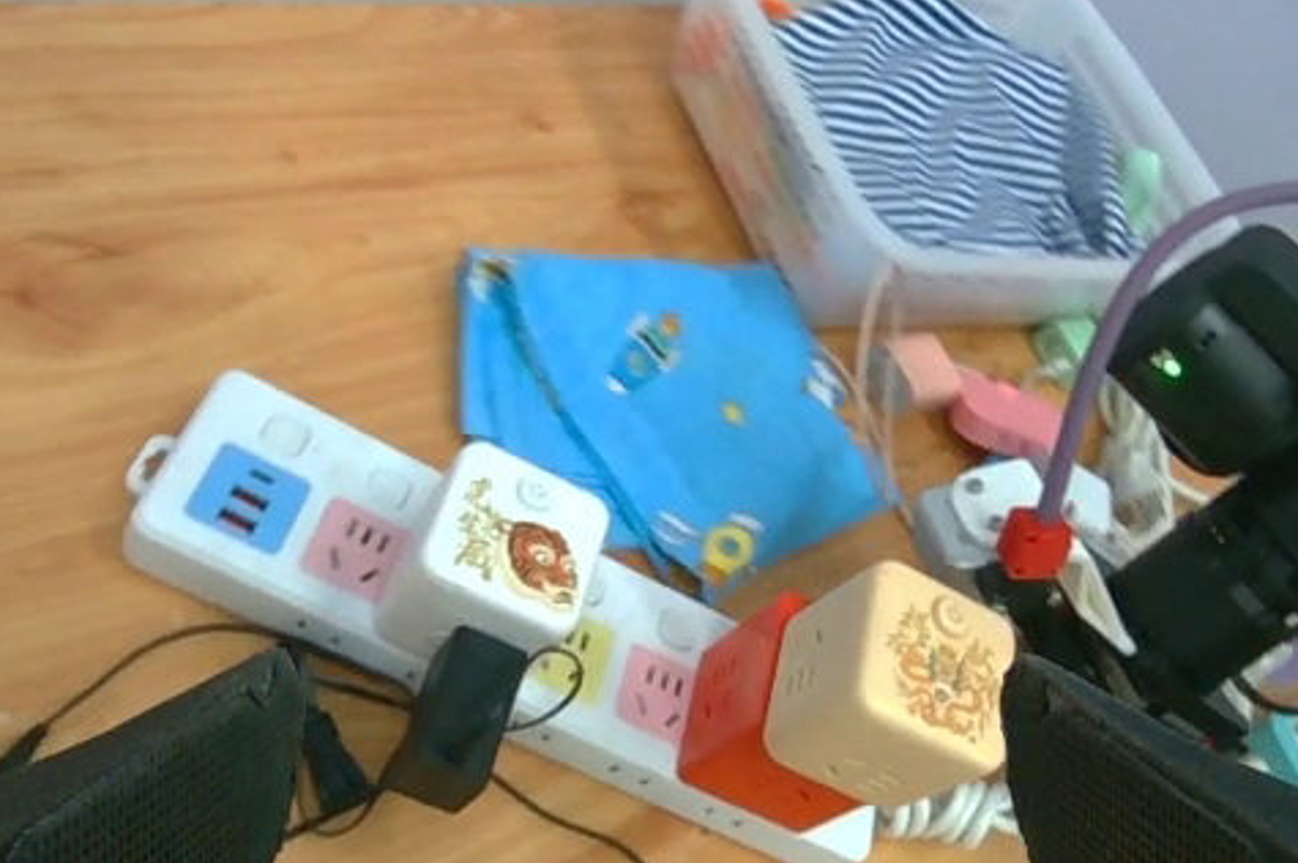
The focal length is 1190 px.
(1) Can you estimate how wide the black plug near (444, 757) actually is? Answer in m.
Solution: 0.03 m
(2) Camera distance of the black plug near (444, 757)? Answer in m.
Solution: 0.37 m
(3) Looking at this picture, how long is the black plug near (444, 757)? Answer in m.
Solution: 0.06 m
(4) Estimate, in the real 3D scene, the distance from the black plug near (444, 757) to the white power strip near (274, 520). Answer in m.
Solution: 0.11 m
(5) Guess how far the tiger cube near (501, 555) is from the lens. Answer in m.
Solution: 0.38 m
